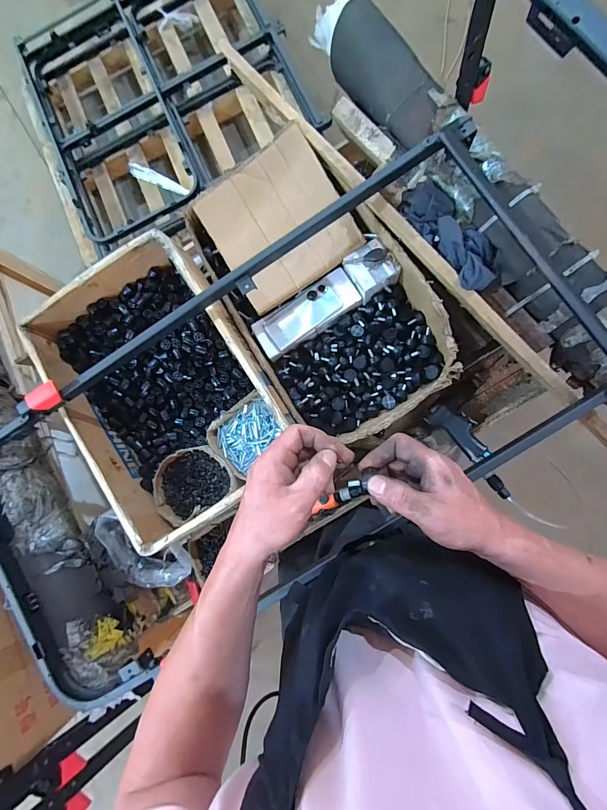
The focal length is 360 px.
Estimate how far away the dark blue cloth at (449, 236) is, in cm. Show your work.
Edges: (411, 188), (494, 286)
True span ≈ 22.4 cm
Span in the image = √((494 − 411)² + (286 − 188)²) = 128 px
Distance from the camera = focal length × true span / span in the image = 360 × 22.4 / 128 = 63.0 cm
